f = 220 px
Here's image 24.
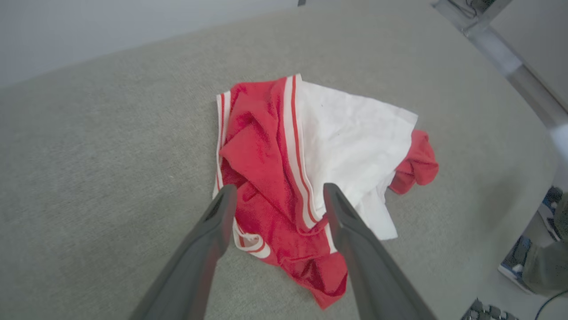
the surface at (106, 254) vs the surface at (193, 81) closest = surface at (106, 254)
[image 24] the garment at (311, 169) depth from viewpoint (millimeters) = 187
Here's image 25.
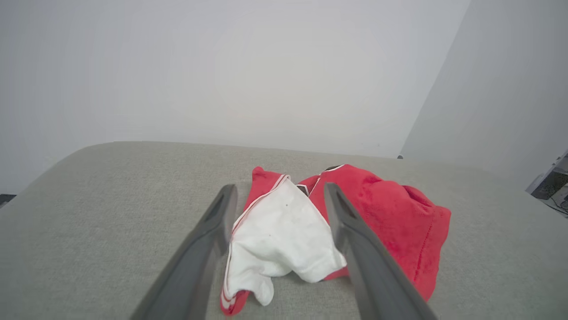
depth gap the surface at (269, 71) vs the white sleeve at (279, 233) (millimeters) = 380
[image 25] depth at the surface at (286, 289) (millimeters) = 220
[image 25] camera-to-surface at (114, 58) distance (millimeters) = 516
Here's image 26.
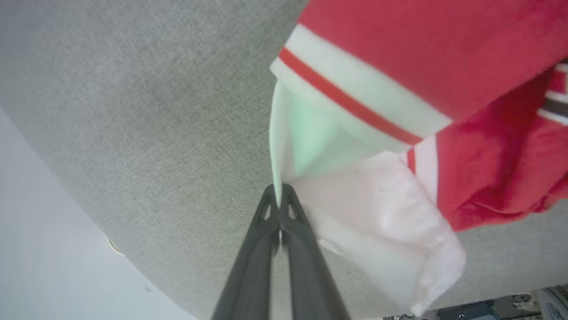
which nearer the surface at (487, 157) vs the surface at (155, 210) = surface at (487, 157)
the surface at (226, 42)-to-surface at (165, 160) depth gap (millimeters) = 64
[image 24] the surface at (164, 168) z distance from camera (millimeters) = 218
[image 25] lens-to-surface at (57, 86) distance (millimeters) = 529
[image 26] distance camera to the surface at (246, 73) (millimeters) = 142
